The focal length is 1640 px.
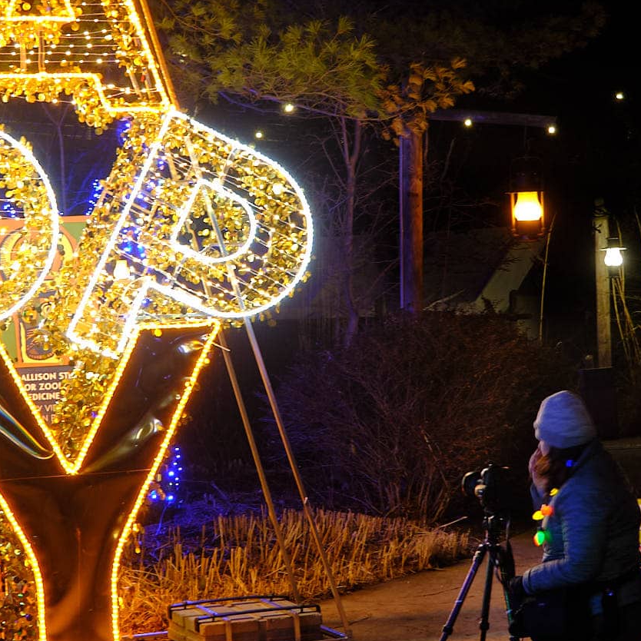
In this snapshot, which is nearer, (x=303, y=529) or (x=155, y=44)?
(x=155, y=44)

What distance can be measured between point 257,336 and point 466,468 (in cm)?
839

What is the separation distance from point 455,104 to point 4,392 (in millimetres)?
18271

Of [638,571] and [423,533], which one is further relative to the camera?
[423,533]

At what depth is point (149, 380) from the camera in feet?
30.6

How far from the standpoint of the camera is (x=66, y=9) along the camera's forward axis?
9345 millimetres

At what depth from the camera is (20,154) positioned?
30.0 feet

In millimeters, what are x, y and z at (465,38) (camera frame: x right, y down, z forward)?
(1433, -2788, 16070)

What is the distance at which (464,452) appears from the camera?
14.0 metres

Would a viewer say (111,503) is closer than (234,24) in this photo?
Yes

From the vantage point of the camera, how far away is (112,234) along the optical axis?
30.1ft

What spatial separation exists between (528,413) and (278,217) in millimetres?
6605

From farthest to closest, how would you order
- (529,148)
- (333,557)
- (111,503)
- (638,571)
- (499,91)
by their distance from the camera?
1. (499,91)
2. (529,148)
3. (333,557)
4. (111,503)
5. (638,571)

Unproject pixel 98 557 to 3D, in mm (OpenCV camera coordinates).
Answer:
(-1226, 1305, 9137)

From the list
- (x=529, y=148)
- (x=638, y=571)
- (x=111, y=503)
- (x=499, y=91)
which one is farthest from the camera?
(x=499, y=91)

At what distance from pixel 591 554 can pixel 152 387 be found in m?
4.25

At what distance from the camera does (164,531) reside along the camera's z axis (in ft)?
43.5

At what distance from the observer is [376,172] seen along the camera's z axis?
81.8ft

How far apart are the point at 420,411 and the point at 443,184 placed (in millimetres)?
11874

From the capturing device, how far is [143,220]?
9.27m

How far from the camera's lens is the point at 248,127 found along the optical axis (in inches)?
936

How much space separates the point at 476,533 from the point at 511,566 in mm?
7664

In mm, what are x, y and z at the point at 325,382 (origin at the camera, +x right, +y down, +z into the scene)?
(42, 533, 14300)
